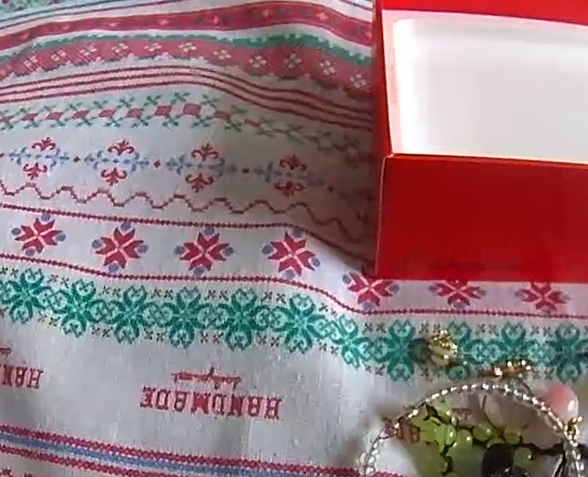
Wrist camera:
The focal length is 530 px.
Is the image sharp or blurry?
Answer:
Blurry
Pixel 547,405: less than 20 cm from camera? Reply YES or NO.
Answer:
YES.
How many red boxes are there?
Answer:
There is one red box.
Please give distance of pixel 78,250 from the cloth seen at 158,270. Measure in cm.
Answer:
3.0 cm.
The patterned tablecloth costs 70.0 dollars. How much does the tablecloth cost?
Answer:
The tablecloth costs 70.0 dollars.
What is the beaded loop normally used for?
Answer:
It is normally worn as jewelry.
